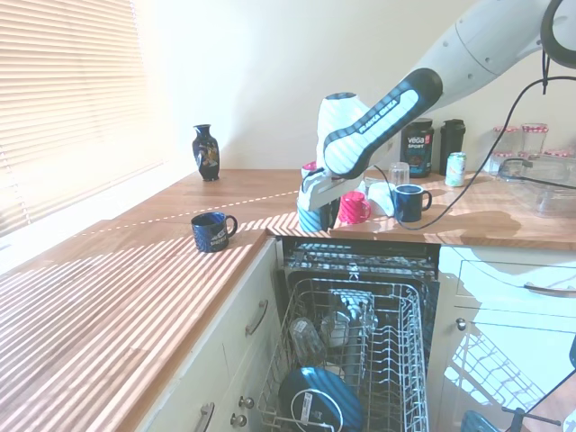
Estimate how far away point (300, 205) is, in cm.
84.4
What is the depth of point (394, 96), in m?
0.583
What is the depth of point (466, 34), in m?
0.517
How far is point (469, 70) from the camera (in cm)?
53.7
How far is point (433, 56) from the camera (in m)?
0.556
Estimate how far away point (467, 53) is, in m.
0.526
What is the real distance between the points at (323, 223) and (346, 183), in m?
0.125
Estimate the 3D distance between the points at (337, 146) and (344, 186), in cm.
23.9
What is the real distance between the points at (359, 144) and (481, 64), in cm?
21.7
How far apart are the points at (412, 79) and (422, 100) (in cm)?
3.6
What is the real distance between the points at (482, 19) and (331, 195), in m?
0.467
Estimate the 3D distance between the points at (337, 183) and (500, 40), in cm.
44.6
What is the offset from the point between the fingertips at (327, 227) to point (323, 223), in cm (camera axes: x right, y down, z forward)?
-1.1, -1.0, -1.4
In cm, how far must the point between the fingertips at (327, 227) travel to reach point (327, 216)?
5.4
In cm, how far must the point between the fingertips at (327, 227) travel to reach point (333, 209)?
6.3
